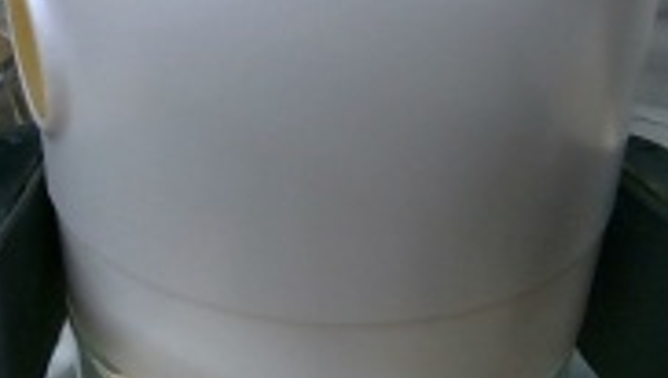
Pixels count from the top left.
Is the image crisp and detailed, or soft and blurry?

Soft and blurry

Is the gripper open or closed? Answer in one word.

Open

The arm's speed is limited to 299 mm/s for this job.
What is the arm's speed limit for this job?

299 mm/s

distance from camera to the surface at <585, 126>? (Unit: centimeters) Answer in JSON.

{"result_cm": 5.6}

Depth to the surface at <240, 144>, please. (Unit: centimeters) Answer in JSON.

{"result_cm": 5.0}

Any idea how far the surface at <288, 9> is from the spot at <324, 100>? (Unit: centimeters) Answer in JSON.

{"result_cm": 0.6}

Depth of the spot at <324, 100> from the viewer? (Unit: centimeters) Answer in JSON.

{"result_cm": 4.7}

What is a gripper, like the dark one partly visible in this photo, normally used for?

Grasping and holding objects

